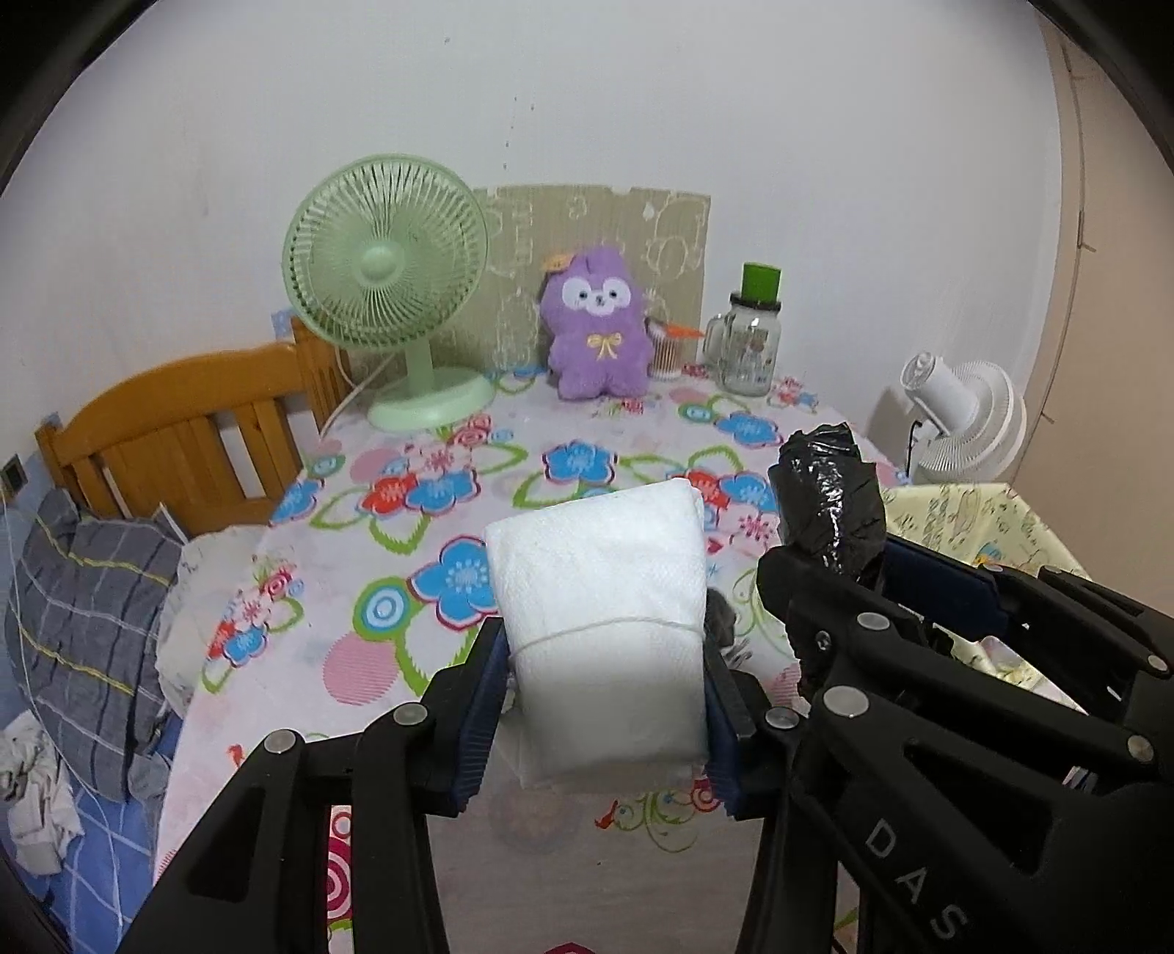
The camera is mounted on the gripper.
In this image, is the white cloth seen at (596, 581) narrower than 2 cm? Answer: No
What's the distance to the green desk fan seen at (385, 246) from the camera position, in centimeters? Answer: The camera is 33.5 cm from the green desk fan seen at (385, 246).
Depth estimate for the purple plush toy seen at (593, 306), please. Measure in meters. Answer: About 0.531 m.
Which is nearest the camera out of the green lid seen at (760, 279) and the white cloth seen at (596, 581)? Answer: It's the white cloth.
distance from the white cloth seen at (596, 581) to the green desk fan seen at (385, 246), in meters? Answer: They're about 0.399 m apart.
